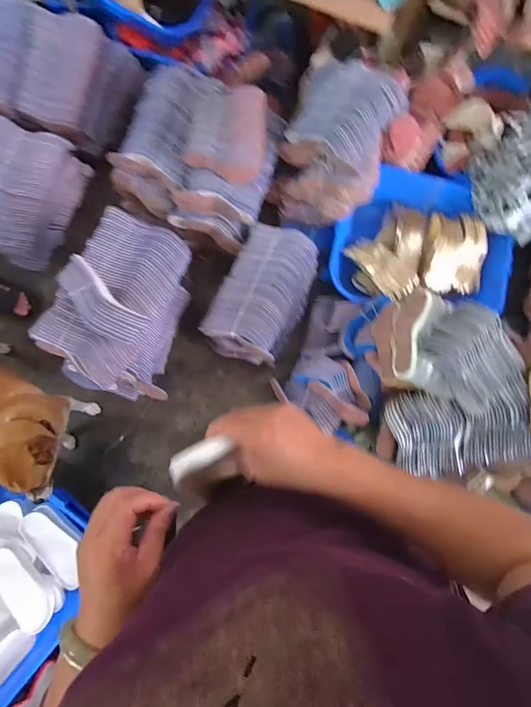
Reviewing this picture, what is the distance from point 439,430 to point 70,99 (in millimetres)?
1719

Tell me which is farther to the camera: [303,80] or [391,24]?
[303,80]

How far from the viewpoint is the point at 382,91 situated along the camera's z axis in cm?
105.0

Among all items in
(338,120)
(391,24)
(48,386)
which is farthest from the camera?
(48,386)

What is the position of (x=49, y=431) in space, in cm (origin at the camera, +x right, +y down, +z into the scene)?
(-57.2, 20.5, 100.0)

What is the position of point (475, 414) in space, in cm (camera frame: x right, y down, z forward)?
(56.1, 16.4, 104.6)

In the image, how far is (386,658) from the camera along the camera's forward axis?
0.587 ft

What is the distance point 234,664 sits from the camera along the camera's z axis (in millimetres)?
194

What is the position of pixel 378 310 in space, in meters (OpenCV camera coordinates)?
(0.366, -0.139, 1.261)

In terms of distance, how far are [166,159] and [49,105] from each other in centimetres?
60.4

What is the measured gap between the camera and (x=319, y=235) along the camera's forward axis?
1376 mm

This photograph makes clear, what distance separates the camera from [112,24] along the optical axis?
1482 mm

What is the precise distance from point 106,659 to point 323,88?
128.9 centimetres

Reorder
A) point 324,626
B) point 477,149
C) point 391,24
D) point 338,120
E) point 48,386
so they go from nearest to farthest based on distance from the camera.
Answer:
point 324,626 → point 338,120 → point 391,24 → point 477,149 → point 48,386

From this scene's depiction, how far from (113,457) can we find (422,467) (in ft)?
3.602

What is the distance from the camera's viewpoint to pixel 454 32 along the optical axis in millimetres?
1324

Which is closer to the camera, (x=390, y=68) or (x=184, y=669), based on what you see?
(x=184, y=669)

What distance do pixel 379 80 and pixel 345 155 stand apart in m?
0.199

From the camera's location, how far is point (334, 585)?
0.705 feet

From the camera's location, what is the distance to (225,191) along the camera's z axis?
3.925 feet

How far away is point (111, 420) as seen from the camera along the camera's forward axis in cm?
141.4

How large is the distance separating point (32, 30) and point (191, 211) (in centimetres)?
88.4

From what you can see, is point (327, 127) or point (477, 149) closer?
point (327, 127)
